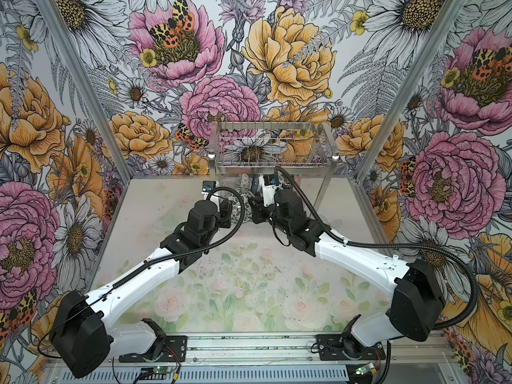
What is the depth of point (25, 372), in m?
0.651
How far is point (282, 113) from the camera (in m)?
1.011
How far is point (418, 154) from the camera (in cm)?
89.4
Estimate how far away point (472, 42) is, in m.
0.689
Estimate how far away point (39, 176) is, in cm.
69.6
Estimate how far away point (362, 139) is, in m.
1.112
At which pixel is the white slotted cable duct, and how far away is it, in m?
(319, 374), 0.719 m
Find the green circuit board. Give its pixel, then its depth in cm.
(158, 369), 71.5 cm
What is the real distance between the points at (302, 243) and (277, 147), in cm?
65.6
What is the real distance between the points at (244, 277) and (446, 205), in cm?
70.8
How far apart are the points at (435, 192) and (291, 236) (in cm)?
58.5
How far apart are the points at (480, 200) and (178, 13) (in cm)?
103.5
